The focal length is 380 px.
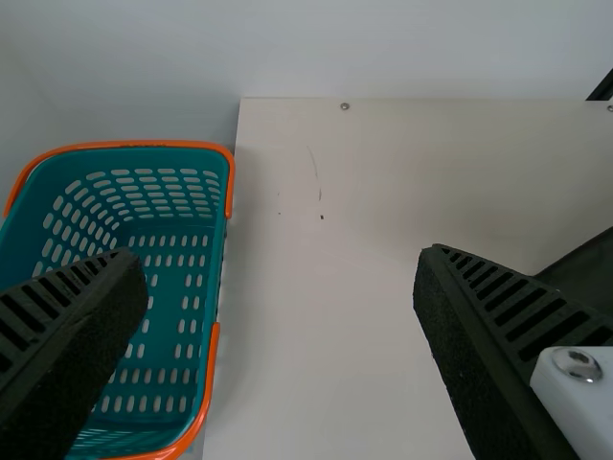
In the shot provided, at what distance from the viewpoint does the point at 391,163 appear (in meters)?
0.545

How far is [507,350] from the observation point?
2.89 inches

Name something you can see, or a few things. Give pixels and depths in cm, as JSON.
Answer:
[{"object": "teal basket", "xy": [163, 317], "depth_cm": 57.8}]

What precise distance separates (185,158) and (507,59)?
491mm

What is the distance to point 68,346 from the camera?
0.247ft

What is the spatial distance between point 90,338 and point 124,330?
17 millimetres

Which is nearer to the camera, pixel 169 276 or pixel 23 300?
pixel 23 300

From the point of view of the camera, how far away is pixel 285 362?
16.25 inches

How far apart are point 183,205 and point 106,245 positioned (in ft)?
0.462

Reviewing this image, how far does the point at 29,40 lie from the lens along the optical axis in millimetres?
517

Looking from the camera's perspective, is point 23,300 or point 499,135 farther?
point 499,135

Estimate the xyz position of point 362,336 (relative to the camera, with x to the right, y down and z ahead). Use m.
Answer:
(0.064, 0.129, 0.427)

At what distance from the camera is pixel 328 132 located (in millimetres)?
572

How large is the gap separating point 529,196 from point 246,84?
1.473ft

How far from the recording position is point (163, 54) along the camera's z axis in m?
0.536

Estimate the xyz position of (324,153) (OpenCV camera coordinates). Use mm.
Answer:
(26, -104, 553)

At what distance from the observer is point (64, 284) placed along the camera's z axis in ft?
0.301

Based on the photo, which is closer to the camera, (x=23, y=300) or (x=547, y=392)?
(x=547, y=392)
